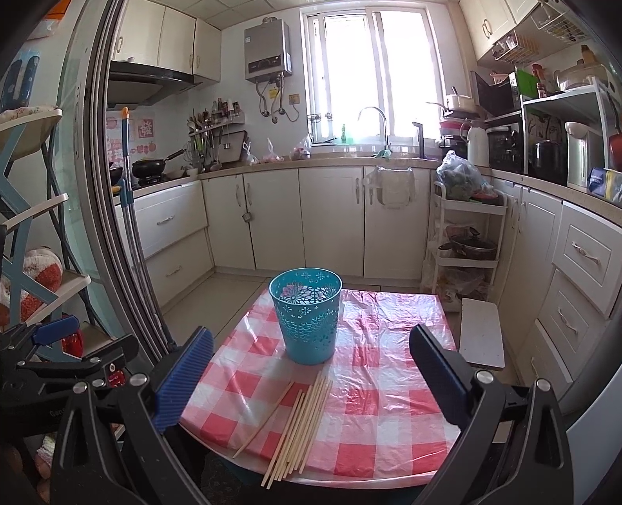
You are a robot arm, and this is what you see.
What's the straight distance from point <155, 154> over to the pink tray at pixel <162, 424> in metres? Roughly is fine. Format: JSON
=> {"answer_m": null}
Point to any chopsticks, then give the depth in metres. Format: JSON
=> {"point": [300, 418], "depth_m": 0.3}
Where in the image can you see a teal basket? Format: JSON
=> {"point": [308, 316]}
